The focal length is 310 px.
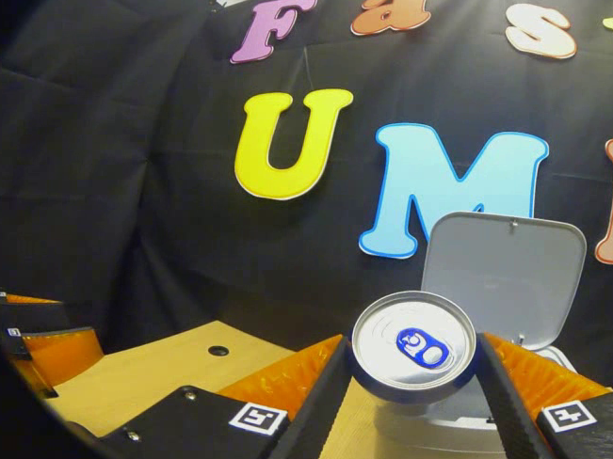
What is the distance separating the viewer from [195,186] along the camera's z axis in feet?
2.71

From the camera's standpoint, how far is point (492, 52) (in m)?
0.45

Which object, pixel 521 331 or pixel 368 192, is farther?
pixel 368 192

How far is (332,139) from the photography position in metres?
0.62

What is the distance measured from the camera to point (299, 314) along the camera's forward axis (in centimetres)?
71.1

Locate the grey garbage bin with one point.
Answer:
(432,451)

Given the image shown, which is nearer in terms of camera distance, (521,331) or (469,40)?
(521,331)

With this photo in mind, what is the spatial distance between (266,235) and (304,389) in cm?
63.2

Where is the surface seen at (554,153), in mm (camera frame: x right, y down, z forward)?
(441, -160, 389)

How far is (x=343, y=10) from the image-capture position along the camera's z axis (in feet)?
2.10

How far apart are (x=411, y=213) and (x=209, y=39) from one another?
1013 mm

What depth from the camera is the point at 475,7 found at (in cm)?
45.8

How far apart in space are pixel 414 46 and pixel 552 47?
33.0 centimetres

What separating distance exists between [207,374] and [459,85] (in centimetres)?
89.9

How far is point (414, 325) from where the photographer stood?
0.13 metres

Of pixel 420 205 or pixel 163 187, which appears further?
pixel 163 187

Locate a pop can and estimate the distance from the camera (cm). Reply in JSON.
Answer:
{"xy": [413, 345], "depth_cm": 12.0}

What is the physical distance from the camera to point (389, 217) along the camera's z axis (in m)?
0.55

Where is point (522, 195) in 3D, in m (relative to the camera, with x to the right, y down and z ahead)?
(0.370, -0.066, 0.416)
